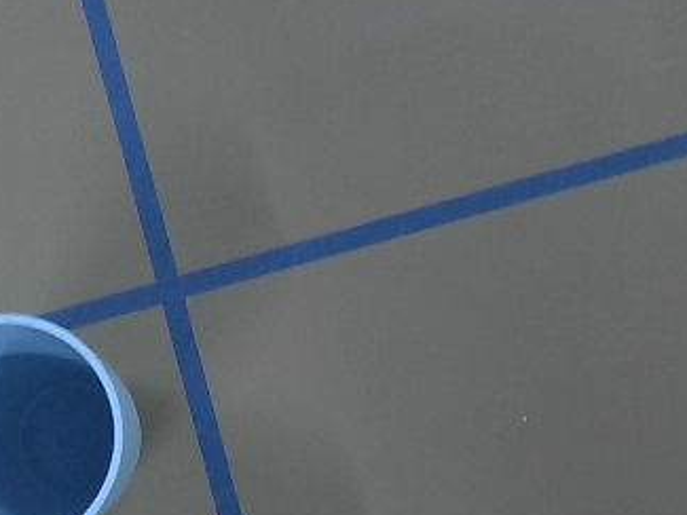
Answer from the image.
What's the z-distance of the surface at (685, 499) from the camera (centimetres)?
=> 40.4 centimetres
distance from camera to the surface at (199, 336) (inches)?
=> 16.0 inches
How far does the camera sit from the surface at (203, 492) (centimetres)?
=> 39.5 centimetres
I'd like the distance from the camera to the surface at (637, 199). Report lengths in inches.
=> 16.8 inches
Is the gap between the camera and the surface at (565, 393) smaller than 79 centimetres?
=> yep
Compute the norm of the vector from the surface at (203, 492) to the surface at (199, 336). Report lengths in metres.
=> 0.065 metres
